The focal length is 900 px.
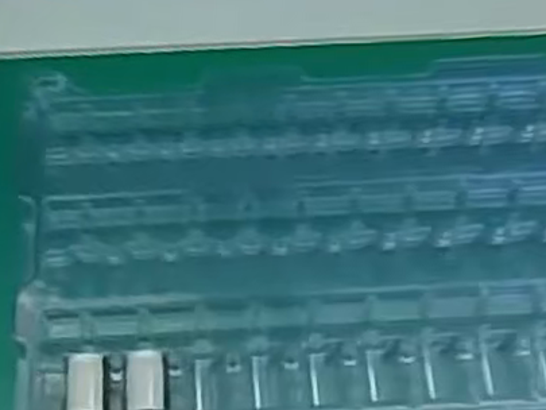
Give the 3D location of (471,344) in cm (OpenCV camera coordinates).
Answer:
(6.8, 4.8, 31.6)

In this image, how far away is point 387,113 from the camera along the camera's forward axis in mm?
362

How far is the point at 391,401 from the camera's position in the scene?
0.305 m

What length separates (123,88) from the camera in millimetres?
352

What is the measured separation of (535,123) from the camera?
0.364 metres

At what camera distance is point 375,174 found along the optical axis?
1.134 feet

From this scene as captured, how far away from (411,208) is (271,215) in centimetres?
5.2

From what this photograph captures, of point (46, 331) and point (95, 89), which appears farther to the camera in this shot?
point (95, 89)

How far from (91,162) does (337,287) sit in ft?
0.341

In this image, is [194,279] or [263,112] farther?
[263,112]

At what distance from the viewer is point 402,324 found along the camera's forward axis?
318mm

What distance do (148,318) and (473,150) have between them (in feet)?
0.463

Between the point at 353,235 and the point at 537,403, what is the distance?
0.085 m

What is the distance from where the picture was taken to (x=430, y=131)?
0.358m

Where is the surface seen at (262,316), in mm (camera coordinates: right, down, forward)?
(-4, 39, 318)

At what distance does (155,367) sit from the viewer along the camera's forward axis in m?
0.303

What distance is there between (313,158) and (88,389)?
0.396 ft

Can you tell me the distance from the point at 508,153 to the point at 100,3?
7.20 inches

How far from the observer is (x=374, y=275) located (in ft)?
1.074

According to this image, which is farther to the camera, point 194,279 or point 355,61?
point 355,61

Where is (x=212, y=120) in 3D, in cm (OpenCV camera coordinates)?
(-2.4, -3.3, 35.9)
